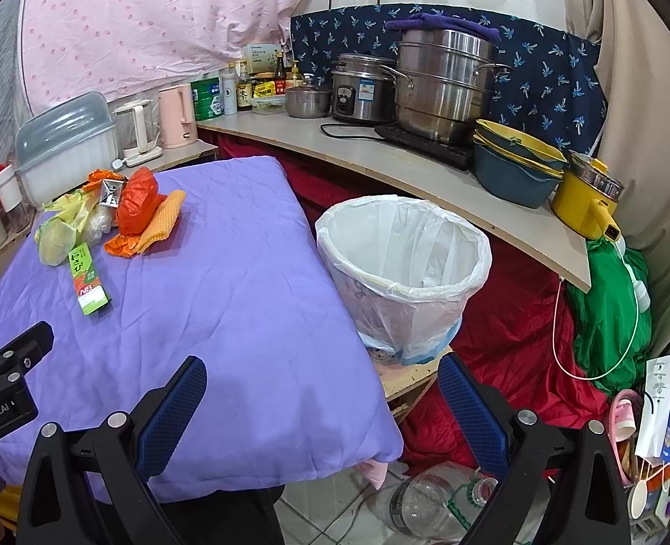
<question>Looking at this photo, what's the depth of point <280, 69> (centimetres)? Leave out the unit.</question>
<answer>109.3</answer>
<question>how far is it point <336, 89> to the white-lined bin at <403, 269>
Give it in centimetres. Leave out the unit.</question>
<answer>69.7</answer>
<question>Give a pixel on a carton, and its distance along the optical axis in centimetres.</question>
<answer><88, 280>, 27.0 centimetres</answer>
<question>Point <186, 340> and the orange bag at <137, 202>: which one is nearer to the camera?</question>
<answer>point <186, 340></answer>
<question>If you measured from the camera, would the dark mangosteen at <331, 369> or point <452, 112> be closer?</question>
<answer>Not in view</answer>
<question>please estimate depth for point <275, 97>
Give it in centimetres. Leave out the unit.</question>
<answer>99.5</answer>
